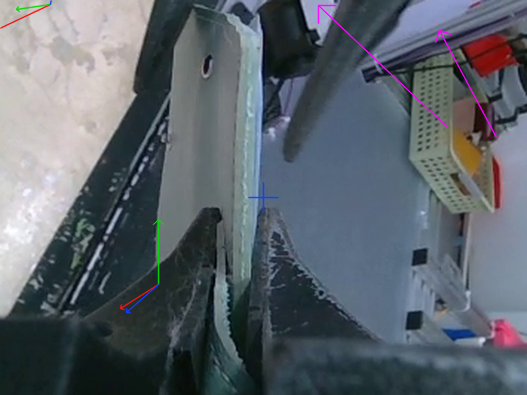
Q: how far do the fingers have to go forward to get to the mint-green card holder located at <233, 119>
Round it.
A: 1 cm
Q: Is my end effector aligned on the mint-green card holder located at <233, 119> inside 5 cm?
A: yes
